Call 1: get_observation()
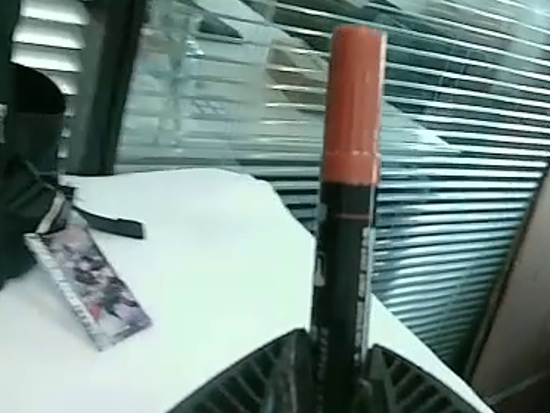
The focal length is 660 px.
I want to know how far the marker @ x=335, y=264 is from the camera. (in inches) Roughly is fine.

5

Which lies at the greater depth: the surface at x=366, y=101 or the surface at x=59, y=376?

surface at x=59, y=376

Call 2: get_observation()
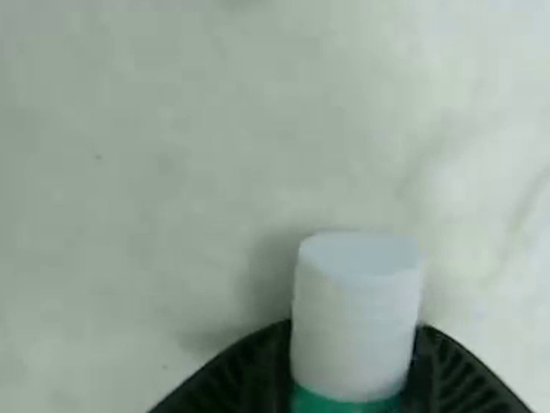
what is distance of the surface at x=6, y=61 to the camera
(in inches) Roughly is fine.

5

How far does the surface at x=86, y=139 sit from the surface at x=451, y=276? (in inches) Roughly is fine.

3

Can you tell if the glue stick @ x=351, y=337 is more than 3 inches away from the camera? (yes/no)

yes

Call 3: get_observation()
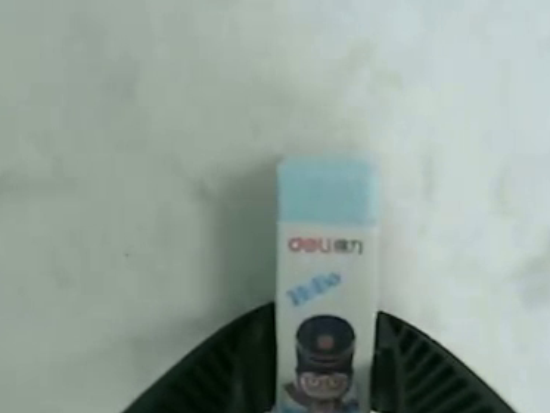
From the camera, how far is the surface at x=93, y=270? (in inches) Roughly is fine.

6

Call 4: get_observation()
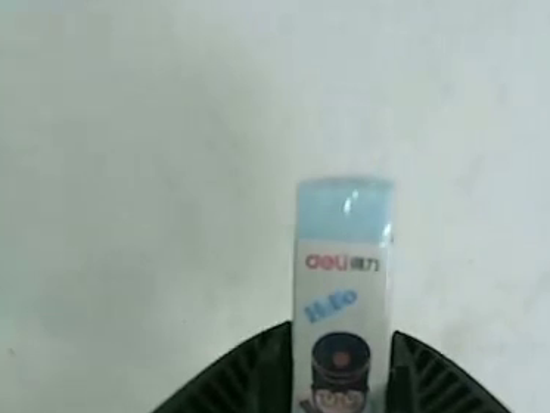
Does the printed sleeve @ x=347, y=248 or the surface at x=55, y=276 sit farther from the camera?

surface at x=55, y=276

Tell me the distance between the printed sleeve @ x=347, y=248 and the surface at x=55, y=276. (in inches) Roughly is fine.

5

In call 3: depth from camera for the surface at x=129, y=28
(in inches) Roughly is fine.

6

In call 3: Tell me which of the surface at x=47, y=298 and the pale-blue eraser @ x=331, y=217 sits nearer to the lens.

pale-blue eraser @ x=331, y=217

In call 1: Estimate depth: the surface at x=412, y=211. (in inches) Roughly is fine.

38

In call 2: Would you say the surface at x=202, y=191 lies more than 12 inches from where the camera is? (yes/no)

no

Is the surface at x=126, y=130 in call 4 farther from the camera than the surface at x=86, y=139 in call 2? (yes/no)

yes

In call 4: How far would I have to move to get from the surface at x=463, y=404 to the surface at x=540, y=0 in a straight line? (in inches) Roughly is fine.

7

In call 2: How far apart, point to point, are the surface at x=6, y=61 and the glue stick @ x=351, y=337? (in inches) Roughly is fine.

3

